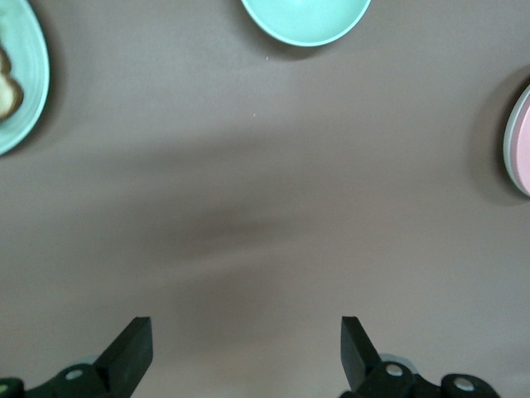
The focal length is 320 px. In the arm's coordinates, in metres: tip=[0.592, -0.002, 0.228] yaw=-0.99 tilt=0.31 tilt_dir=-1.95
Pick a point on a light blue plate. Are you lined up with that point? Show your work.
Light blue plate: at (21, 33)
Spot straight below the gripper: (222, 191)
Gap right in the image: about -0.173 m
Gap up in the image: about 0.165 m
Image right, in the arm's axes = (cos(yaw), sin(yaw)) = (cos(-0.99), sin(-0.99)) = (0.549, -0.836)
Image up, in the arm's axes = (-sin(yaw), cos(yaw)) = (0.836, 0.549)
Move = gap right * image right + gap up * image up = -0.173 * (0.549, -0.836) + 0.165 * (0.836, 0.549) = (0.043, 0.235) m
Target = tip + move = (0.592, -0.002) + (0.043, 0.235) = (0.635, 0.233) m
Length of the move = sqrt(0.043^2 + 0.235^2) = 0.239 m
Lined up (within 0.02 m)? 0.239 >= 0.02, so no
